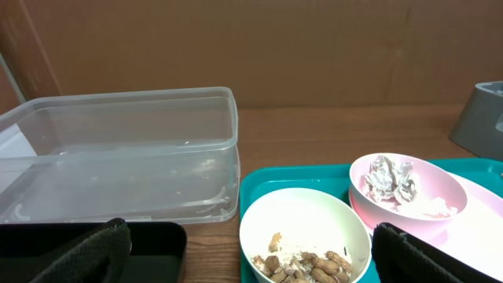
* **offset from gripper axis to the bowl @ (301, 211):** Right by 5.5 centimeters; down by 12.3 centimeters
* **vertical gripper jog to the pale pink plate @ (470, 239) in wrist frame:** Down by 14.5 centimeters
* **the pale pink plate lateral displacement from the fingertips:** Right by 23.9 centimeters
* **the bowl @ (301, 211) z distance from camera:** 28.7 centimeters
